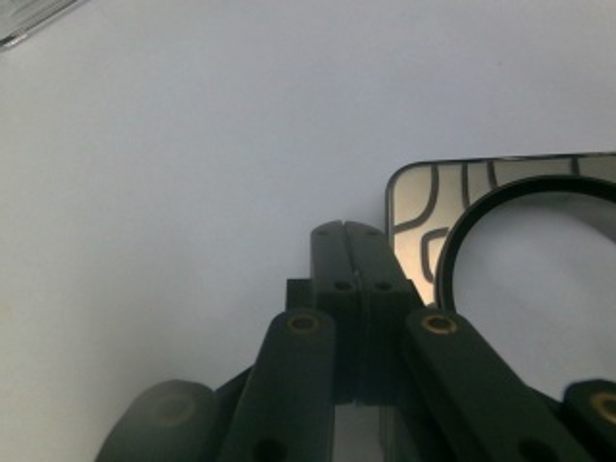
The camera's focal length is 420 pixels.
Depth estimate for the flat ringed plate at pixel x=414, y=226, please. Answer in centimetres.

9.2

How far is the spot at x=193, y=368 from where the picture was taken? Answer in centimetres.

11.1

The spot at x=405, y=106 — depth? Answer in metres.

0.128

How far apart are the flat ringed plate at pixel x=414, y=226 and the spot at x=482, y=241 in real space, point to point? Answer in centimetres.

1.5

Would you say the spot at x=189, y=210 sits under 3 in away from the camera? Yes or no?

No

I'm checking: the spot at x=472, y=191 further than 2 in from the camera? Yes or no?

Yes

